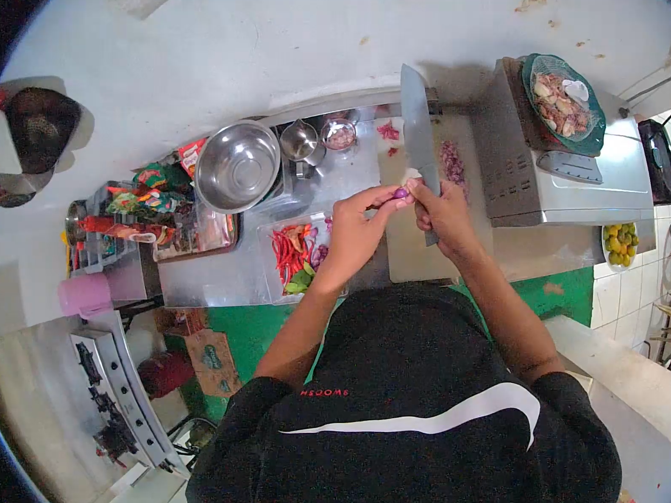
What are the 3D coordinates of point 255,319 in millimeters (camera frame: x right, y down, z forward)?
(-503, 422, 1542)

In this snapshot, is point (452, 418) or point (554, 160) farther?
point (554, 160)

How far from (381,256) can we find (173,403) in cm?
224.6

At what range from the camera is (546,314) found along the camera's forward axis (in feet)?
4.066

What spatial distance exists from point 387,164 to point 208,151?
0.457 metres

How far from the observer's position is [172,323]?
5.046 ft

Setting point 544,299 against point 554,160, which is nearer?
point 554,160

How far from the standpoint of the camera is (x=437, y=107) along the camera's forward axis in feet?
1.842

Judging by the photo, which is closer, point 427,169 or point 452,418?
point 452,418

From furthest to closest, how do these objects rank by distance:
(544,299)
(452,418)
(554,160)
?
(544,299) → (554,160) → (452,418)

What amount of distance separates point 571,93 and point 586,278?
1.632 meters

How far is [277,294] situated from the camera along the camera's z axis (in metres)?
0.707

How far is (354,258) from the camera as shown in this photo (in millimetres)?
367

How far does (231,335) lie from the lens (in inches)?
62.57

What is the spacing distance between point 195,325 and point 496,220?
5.844ft

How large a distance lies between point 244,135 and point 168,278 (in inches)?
22.63

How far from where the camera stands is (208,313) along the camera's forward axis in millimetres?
1566

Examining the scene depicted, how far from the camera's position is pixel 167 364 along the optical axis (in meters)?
1.594

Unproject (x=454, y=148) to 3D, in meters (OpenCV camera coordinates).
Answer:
(0.303, -0.269, 0.585)

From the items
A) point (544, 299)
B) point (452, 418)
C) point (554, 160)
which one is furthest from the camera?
point (544, 299)

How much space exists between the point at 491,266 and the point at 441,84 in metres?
0.465

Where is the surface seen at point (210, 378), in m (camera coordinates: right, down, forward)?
(-0.974, 0.950, 1.657)

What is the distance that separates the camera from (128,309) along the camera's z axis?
91.5cm
